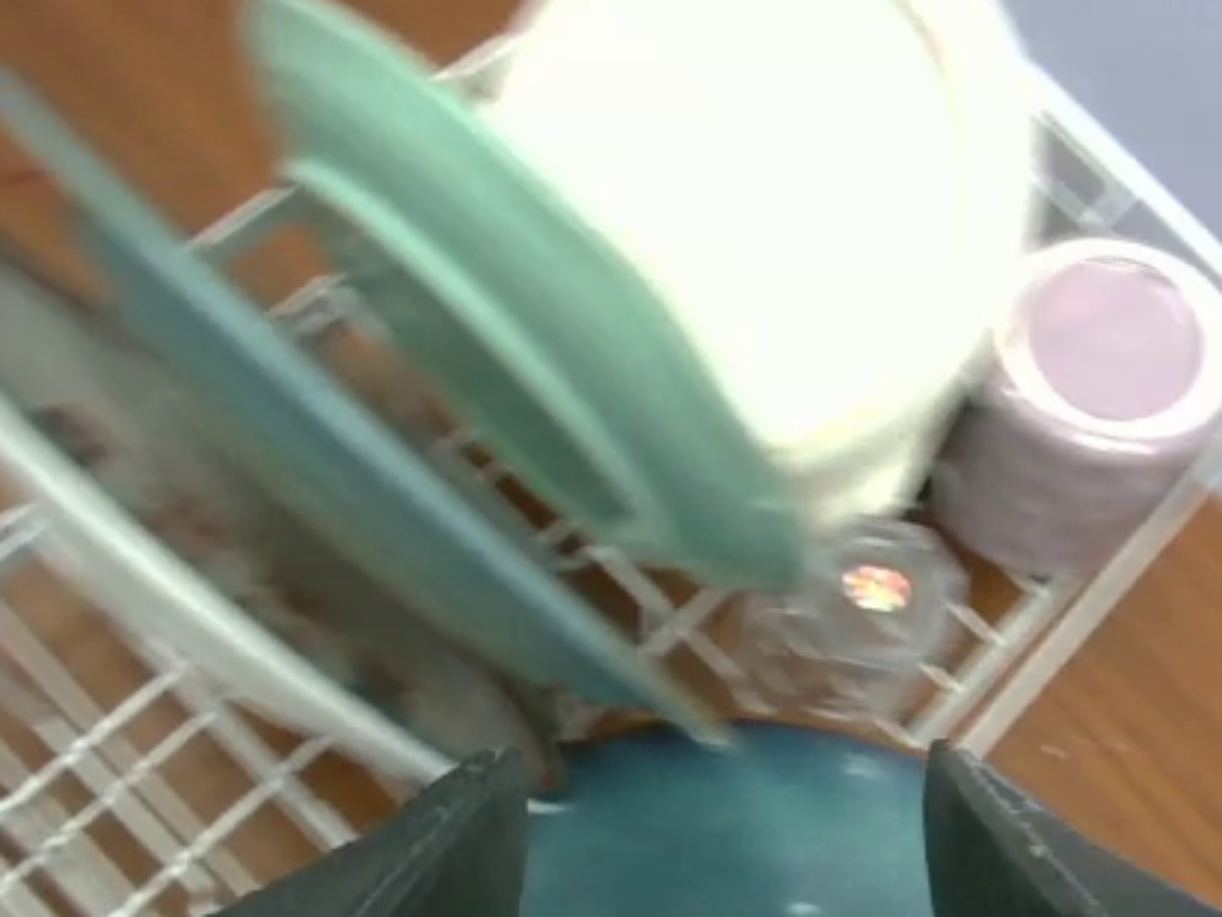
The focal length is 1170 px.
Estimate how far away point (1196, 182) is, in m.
0.425
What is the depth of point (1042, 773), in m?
0.457
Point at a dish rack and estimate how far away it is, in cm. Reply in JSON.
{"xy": [7, 802], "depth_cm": 37.9}
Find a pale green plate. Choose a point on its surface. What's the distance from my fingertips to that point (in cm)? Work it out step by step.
Where the fingertips would meet: at (721, 767), depth ≈ 14.9 cm
Pale green plate: at (541, 333), depth ≈ 23.3 cm
Ahead = object depth − fingertip depth = 23.3 − 14.9 = 8.4 cm
Right of the fingertips ≈ -3.7 cm
Down from the fingertips ≈ -7.6 cm
Distance = √(ahead² + right² + down²) = √(8.4² + (-3.7)² + (-7.6)²) = 11.9 cm
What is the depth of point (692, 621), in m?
0.433
